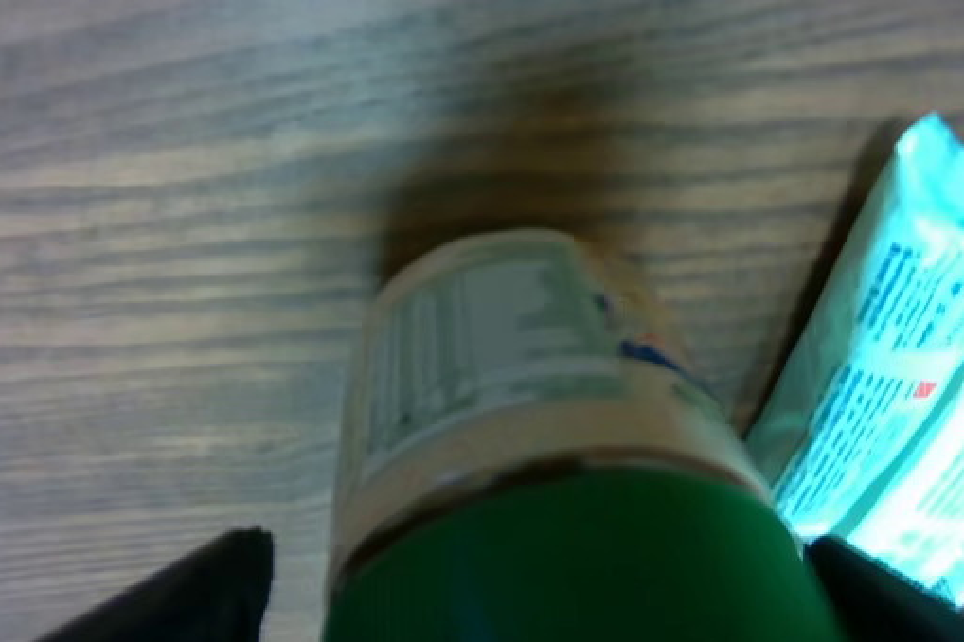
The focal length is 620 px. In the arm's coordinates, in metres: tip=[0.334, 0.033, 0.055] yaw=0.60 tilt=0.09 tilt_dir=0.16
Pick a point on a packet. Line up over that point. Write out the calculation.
Packet: pixel (963, 387)
Spot straight below the gripper: (518, 369)
Error right in the image ≈ 0.091 m
Error up in the image ≈ 0.008 m (measured in the arm's xy plane; from this camera angle, the point appears below the landing spot)
Image right, in the arm's axes = (cos(yaw), sin(yaw)) = (cos(0.60), sin(0.60)) = (0.825, 0.565)
Image up, in the arm's axes = (-sin(yaw), cos(yaw)) = (-0.565, 0.825)
Move = error right × image right + error up × image up = 0.091 × (0.825, 0.565) + 0.008 × (-0.565, 0.825) = (0.071, 0.058) m
Target = tip + move = (0.334, 0.033) + (0.071, 0.058) = (0.405, 0.091) m
Distance to move = √(0.071² + 0.058²) = 0.092 m
Lined up to begin with (within 0.02 m)? 0.092 ≥ 0.02, so no
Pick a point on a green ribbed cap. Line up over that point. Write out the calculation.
Green ribbed cap: pixel (616, 574)
Spot straight below the gripper: (518, 369)
Error right in the image ≈ 0.006 m
Error up in the image ≈ 0.024 m (measured in the arm's xy plane; from this camera angle, the point appears below the landing spot)
Image right, in the arm's axes = (cos(yaw), sin(yaw)) = (cos(0.60), sin(0.60)) = (0.825, 0.565)
Image up, in the arm's axes = (-sin(yaw), cos(yaw)) = (-0.565, 0.825)
Move = error right × image right + error up × image up = 0.006 × (0.825, 0.565) + 0.024 × (-0.565, 0.825) = (-0.009, 0.023) m
Target = tip + move = (0.334, 0.033) + (-0.009, 0.023) = (0.325, 0.056) m
Distance to move = √((-0.009)² + 0.023²) = 0.025 m
Lined up to begin with (within 0.02 m)? 0.025 ≥ 0.02, so no
